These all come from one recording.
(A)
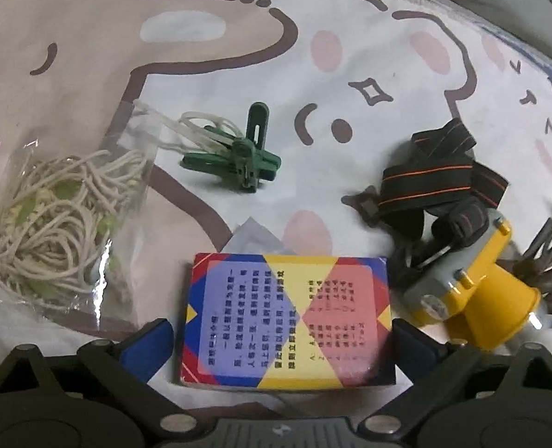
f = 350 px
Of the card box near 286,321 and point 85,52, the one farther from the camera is point 85,52.
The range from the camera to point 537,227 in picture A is 23.8cm.
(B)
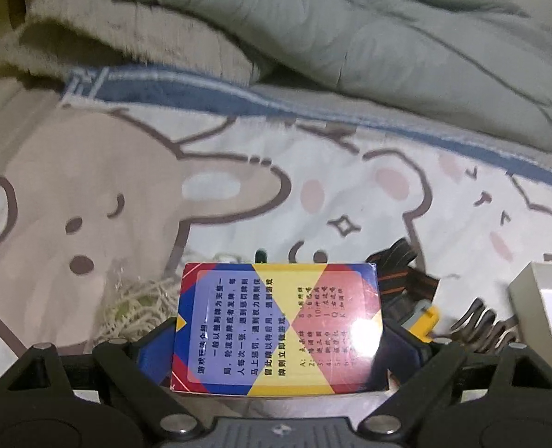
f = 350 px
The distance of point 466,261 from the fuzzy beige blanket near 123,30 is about 57.1cm.
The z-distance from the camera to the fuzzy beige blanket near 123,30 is 43.0cm.
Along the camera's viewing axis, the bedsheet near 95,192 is 35.2cm out.
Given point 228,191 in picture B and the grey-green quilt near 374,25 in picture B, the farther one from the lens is the grey-green quilt near 374,25 in picture B.
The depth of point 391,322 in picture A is 13.5cm.
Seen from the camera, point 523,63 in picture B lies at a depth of 57.7cm.
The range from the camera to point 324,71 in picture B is 56.4cm.
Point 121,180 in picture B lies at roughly 37.1cm from the camera.
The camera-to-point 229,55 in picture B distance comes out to 52.0cm.
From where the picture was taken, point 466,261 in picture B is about 35.9cm away.
